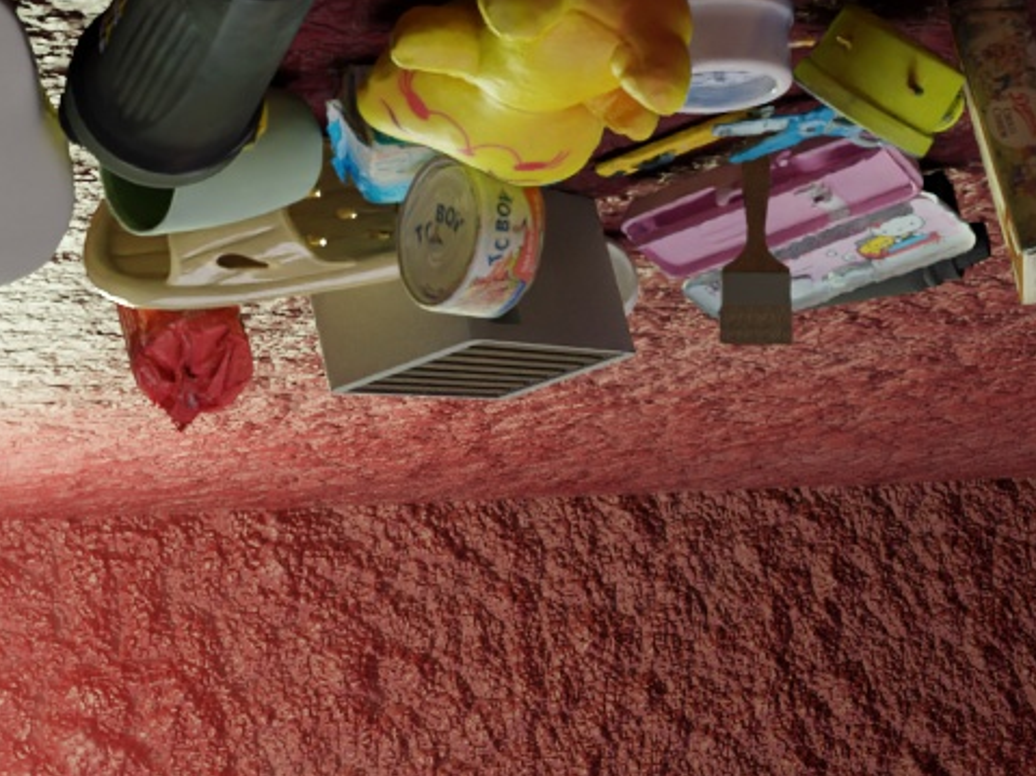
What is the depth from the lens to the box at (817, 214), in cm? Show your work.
Edges: (633, 249), (950, 196)
Actual size across the view ≈ 21.8 cm
Apparent size = √((950 − 633)² + (249 − 196)²) = 321 px
Focal length ≈ 1980 px
Distance = focal length × actual size ÷ apparent size = 1980 × 21.8 ÷ 321 = 134.5 cm
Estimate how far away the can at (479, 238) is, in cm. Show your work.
Edges: (469, 166), (471, 318)
Actual size across the view ≈ 8.1 cm
Apparent size = √((471 − 469)² + (318 − 166)²) = 152 px
Distance = focal length × actual size ÷ apparent size = 1980 × 8.1 ÷ 152 = 105.5 cm
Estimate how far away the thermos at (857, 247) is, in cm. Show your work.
Edges: (705, 314), (957, 201)
Actual size across the view ≈ 19.9 cm
Apparent size = √((957 − 705)² + (314 − 201)²) = 276 px
Distance = focal length × actual size ÷ apparent size = 1980 × 19.9 ÷ 276 = 142.8 cm
